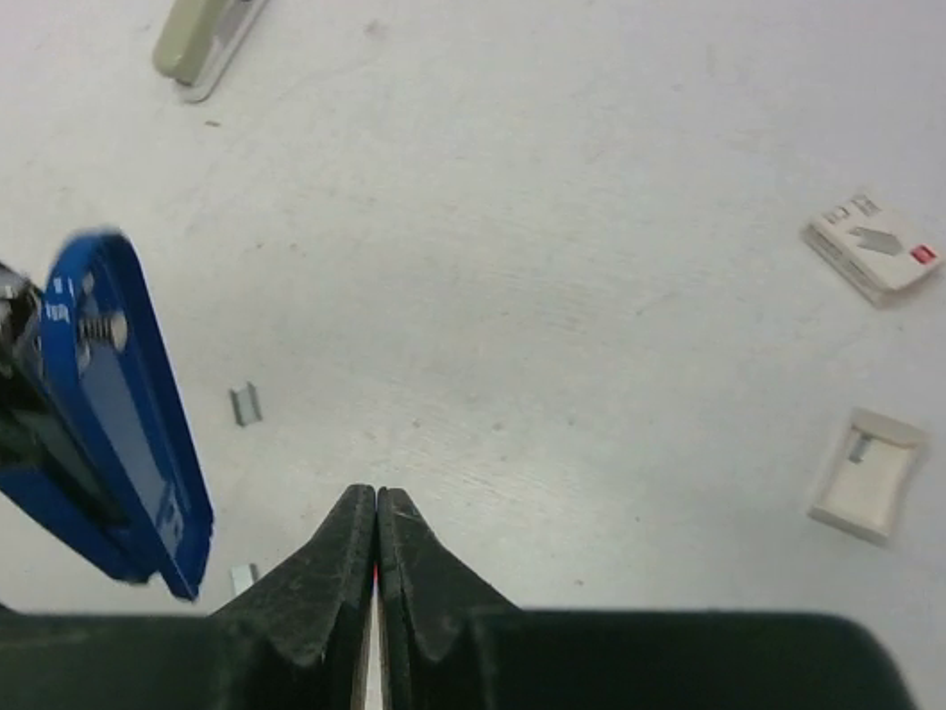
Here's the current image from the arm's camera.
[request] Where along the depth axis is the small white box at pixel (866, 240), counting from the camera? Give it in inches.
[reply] Somewhere near 13.0 inches.
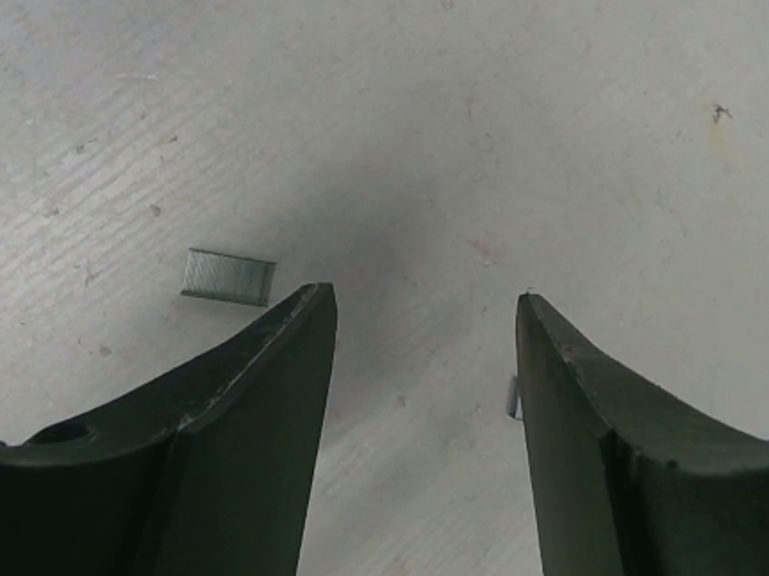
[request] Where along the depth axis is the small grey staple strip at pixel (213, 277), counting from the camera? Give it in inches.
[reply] Somewhere near 7.6 inches.
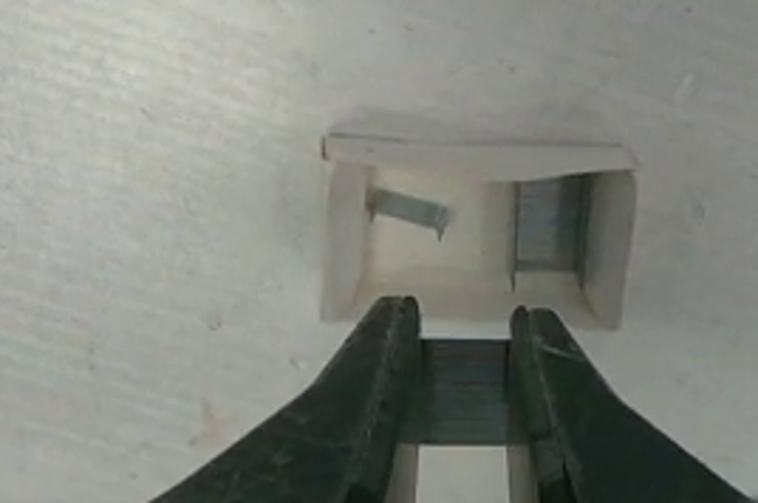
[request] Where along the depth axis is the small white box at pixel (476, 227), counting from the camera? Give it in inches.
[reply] Somewhere near 7.8 inches.
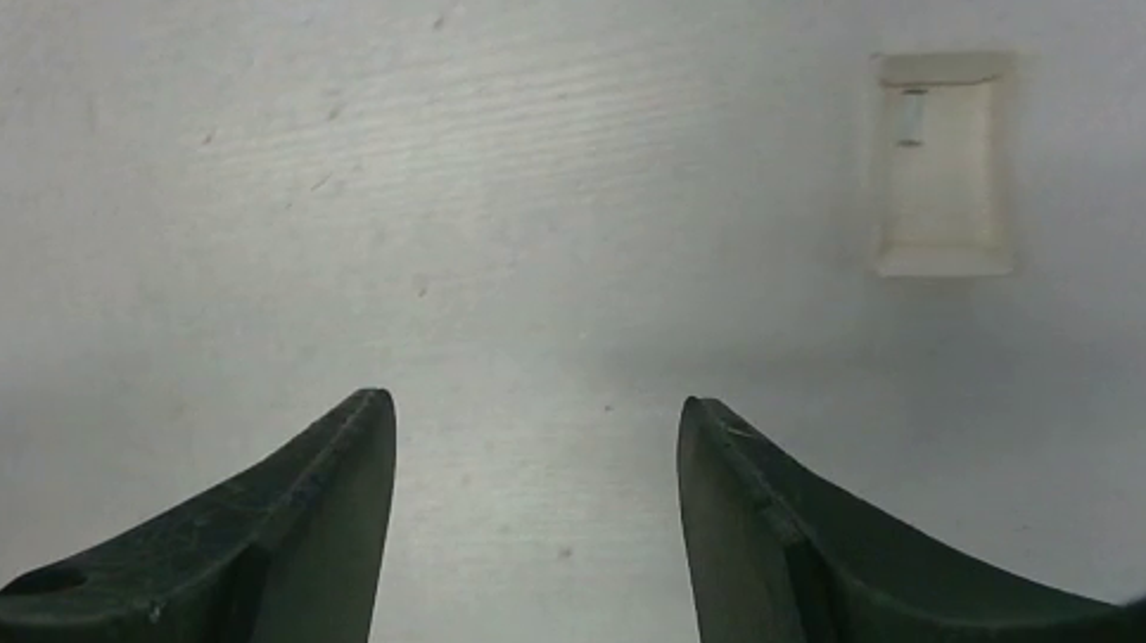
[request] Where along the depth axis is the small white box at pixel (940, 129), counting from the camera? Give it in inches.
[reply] Somewhere near 8.8 inches.
